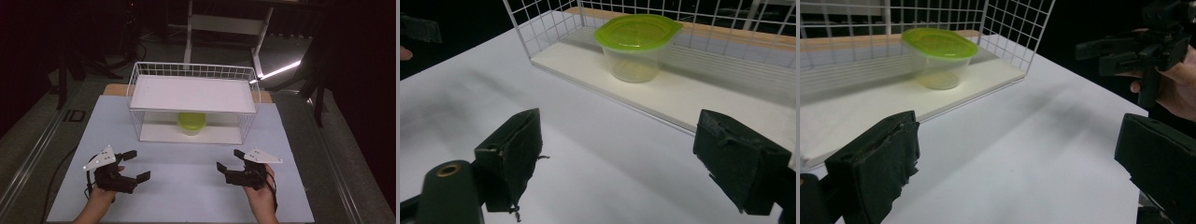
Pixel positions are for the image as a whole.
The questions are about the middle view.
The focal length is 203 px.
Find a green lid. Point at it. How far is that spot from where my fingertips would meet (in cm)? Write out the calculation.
Where the fingertips would meet: at (613, 127), depth ~ 11.2 cm
Green lid: at (636, 44), depth ~ 24.2 cm
Ahead = object depth - fingertip depth = 24.2 - 11.2 = 13.0 cm
Right of the fingertips ~ 3.7 cm
Down from the fingertips ~ -9.0 cm
Straight-line distance = sqrt(ahead**2 + right**2 + down**2) = sqrt(13.0**2 + 3.7**2 + (-9.0)**2) = 16.2 cm
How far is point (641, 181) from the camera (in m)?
0.20
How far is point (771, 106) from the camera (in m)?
0.22
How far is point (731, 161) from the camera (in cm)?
7.3
